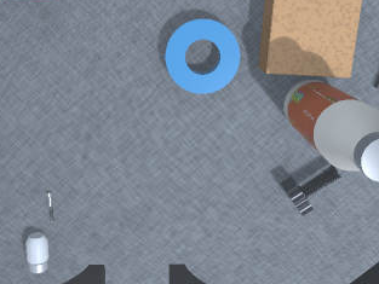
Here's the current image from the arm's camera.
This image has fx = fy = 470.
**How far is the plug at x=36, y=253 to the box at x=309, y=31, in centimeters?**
approx. 33.4 cm

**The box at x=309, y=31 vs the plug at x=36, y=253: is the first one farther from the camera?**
no

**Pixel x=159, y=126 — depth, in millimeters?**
approx. 459 mm

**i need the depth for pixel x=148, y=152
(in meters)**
approx. 0.466 m

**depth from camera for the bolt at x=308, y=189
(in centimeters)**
approx. 45.8 cm

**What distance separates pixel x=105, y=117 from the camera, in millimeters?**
approx. 454 mm

